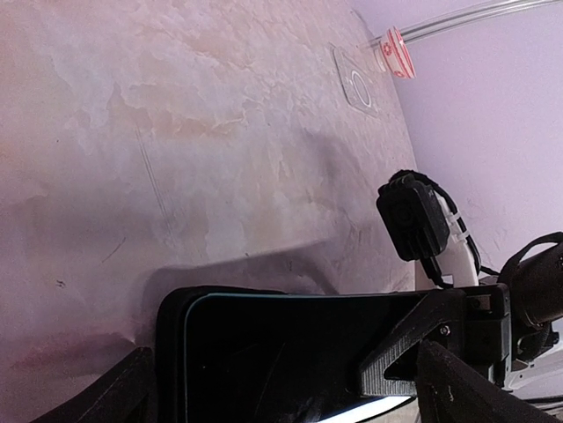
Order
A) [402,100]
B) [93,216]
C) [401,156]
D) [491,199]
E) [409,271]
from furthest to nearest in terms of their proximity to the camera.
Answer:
[402,100], [491,199], [401,156], [409,271], [93,216]

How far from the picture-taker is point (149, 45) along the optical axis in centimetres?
12.1

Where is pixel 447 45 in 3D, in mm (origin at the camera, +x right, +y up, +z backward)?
(415, 419, -629)

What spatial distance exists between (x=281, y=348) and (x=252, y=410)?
0.029 meters

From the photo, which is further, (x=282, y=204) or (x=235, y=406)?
(x=282, y=204)

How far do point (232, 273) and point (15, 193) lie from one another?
9.9 cm

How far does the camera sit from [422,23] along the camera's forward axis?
0.626 m

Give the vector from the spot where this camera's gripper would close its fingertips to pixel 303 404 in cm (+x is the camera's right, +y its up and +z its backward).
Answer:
(0.8, -3.3, -2.3)

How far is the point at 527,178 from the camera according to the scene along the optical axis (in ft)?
1.813

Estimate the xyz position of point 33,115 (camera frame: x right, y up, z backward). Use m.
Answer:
(-0.083, 0.032, -0.077)

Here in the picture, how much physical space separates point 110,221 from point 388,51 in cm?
58.3

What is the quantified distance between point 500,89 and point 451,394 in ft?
2.498

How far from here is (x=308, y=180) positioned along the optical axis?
0.714 feet

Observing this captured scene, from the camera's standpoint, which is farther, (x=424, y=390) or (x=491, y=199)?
(x=491, y=199)

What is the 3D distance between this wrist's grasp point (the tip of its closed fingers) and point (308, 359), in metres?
0.034

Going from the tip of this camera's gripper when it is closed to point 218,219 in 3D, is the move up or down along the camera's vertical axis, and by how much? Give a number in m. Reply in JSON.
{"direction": "up", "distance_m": 0.047}

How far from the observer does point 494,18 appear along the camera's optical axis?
1.778ft

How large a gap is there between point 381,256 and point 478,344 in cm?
17.2

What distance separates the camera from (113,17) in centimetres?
10.5

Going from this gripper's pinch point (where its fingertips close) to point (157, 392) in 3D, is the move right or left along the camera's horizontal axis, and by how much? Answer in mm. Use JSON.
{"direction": "left", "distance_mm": 47}

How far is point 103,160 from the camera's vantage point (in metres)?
0.098

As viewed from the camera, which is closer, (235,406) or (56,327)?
(56,327)

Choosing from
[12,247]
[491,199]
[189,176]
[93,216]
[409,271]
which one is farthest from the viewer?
[491,199]

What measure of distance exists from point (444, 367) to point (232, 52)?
0.191 meters

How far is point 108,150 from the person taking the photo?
0.101 m

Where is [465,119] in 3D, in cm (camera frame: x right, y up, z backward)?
(43.4, 21.9, -62.7)

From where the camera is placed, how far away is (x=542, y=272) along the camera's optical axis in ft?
0.569
